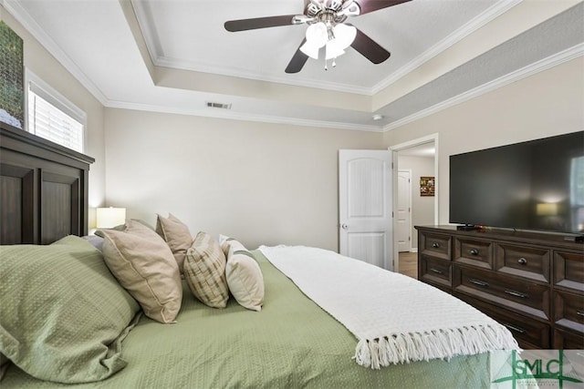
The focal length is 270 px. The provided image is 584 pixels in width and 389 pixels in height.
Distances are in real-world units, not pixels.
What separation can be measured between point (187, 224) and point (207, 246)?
2.14 metres

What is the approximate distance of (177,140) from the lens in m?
3.32

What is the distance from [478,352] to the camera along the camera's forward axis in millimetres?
1000

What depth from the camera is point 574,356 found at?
1.61 meters

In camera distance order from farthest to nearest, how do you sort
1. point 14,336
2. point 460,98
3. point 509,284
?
point 460,98 → point 509,284 → point 14,336

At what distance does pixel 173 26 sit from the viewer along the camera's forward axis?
7.09ft

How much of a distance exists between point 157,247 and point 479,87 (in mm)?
3173

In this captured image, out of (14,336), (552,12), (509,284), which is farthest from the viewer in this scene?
(509,284)

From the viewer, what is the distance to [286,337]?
3.15 feet

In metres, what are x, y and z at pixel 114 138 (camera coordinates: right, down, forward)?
(-2.07, -0.65, 3.10)

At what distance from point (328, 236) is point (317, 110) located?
5.81 ft

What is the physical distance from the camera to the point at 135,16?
1966 mm

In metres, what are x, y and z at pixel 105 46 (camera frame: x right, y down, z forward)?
(-1.39, -1.11, 1.98)

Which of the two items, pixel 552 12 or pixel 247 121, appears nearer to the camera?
pixel 552 12

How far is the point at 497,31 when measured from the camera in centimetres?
197

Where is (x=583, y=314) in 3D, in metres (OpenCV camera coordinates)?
(1.72, 0.71, 1.56)

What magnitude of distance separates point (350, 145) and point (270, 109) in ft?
4.60

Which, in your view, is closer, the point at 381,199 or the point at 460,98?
the point at 460,98

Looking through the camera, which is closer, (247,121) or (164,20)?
(164,20)

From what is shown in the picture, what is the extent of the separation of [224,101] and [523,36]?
8.79 ft

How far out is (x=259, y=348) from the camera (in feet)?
2.99

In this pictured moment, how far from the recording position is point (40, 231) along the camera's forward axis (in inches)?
46.3

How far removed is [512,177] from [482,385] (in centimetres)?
183
